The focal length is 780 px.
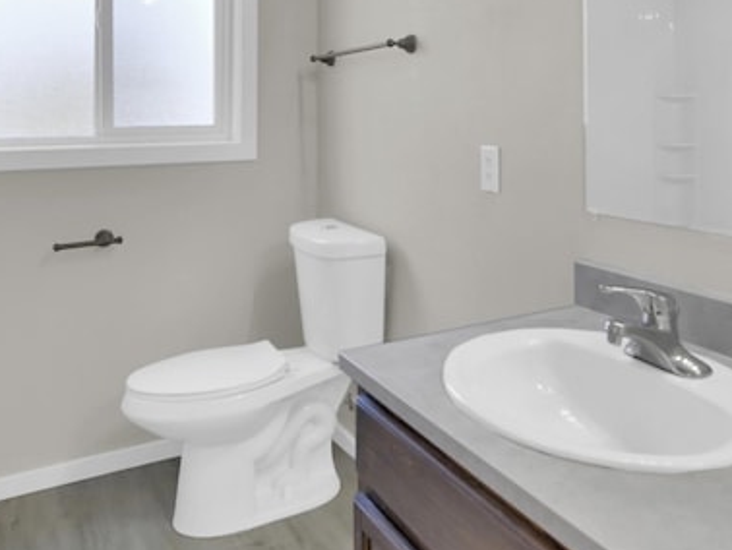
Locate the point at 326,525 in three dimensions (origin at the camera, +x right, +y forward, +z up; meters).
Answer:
(-0.11, 2.44, -0.76)

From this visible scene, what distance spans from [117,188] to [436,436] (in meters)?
2.00

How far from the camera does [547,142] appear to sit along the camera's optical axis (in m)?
1.71

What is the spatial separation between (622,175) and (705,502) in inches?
32.5

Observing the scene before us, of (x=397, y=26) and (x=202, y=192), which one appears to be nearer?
(x=397, y=26)

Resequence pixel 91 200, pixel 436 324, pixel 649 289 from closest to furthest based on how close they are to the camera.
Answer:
pixel 649 289, pixel 436 324, pixel 91 200

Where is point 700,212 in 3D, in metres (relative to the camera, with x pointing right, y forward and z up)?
(0.59, 1.31, 0.11)

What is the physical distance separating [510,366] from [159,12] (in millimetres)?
2098

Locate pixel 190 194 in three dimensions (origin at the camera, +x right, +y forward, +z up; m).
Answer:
(-0.62, 2.84, 0.29)

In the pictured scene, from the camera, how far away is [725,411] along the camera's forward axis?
1.01 meters

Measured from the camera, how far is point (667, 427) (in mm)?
1125

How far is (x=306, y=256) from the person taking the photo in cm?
255

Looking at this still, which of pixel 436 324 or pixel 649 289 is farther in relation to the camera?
pixel 436 324

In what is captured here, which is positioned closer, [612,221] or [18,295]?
[612,221]

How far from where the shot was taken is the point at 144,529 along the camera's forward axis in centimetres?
247

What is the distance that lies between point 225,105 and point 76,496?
1.44m

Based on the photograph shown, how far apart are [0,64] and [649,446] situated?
92.4 inches

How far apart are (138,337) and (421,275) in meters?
1.11

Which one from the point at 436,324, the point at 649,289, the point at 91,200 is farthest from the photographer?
the point at 91,200

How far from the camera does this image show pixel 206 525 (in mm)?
2420

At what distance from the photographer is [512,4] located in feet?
5.82

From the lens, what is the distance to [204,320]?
9.60 ft

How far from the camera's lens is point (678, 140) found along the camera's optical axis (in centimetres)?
136
